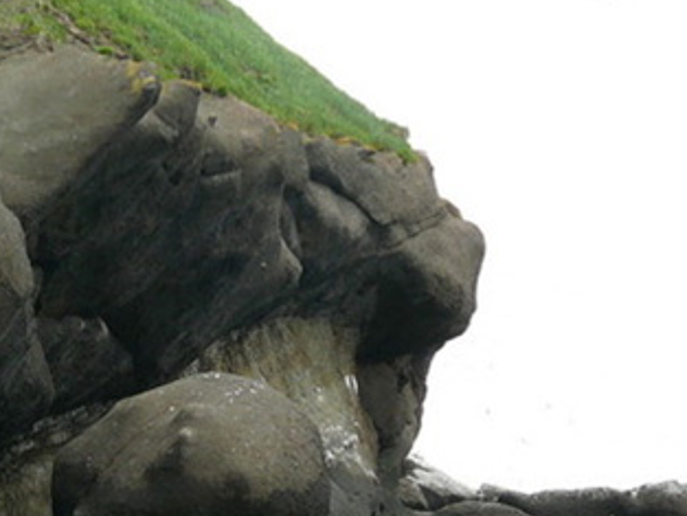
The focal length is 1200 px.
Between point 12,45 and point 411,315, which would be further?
point 411,315

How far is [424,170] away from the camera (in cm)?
4436

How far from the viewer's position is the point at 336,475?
126 feet

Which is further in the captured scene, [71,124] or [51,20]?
[51,20]

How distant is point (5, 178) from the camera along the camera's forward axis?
74.3 ft

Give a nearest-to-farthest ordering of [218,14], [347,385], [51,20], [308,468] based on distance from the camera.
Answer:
[308,468], [51,20], [347,385], [218,14]

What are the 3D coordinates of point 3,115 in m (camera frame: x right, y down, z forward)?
(-6.78, -2.86, 23.70)

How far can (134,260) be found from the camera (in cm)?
2742

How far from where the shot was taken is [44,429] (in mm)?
28660

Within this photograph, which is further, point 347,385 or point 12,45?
point 347,385

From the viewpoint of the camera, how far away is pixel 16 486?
89.8 ft

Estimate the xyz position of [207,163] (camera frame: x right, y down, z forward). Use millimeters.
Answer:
(-3211, -2224, 28405)

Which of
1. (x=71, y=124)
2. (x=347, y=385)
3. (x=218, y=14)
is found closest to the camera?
(x=71, y=124)

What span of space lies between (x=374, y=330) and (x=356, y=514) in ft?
25.7

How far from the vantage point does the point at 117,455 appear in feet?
56.4

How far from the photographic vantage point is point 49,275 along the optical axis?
2554 centimetres

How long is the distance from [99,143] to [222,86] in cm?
852

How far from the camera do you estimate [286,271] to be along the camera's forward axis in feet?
113

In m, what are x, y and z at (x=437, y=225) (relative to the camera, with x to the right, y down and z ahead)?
(3.29, -1.13, 43.24)

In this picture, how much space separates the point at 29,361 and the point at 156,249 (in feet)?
15.8

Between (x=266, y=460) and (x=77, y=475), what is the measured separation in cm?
304

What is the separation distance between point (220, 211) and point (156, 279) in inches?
90.0

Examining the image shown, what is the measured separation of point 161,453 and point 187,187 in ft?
39.5
